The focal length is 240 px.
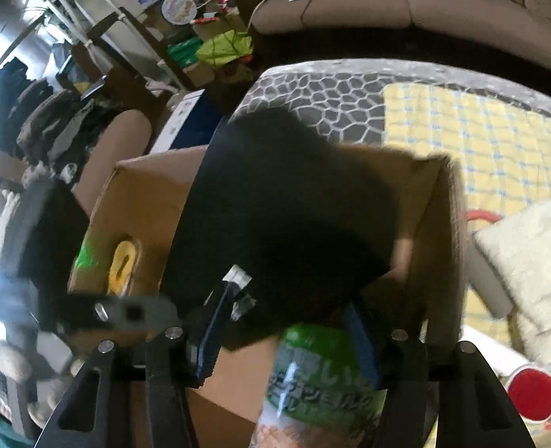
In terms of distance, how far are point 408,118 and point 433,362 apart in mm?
320

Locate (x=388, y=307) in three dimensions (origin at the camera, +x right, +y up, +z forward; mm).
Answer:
(110, -82, 209)

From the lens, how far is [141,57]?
1109mm

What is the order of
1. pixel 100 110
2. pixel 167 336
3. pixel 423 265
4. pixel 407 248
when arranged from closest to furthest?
pixel 167 336 < pixel 423 265 < pixel 407 248 < pixel 100 110

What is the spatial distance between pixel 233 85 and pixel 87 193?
0.993 metres

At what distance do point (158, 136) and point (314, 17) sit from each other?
701 mm

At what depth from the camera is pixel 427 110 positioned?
272 mm

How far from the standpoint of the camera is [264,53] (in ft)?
2.907

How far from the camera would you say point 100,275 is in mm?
241

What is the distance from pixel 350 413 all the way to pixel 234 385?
0.168 m

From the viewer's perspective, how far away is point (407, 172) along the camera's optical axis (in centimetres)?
13.1

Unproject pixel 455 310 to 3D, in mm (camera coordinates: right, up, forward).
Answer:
(79, -38, 81)

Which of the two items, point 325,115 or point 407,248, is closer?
point 407,248

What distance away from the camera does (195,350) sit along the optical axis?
72 mm

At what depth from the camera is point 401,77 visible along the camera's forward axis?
0.313 m

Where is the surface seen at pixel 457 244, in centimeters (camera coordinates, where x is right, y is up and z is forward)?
(8.6, -1.0, 9.1)

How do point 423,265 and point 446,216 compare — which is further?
point 423,265

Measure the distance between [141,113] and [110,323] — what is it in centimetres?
81.4

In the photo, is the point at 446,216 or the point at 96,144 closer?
the point at 446,216

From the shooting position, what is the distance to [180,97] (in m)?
0.905

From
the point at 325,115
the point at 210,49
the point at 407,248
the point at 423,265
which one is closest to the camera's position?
the point at 423,265

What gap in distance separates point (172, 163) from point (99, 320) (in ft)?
0.549

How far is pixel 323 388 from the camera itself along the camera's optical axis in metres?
0.119
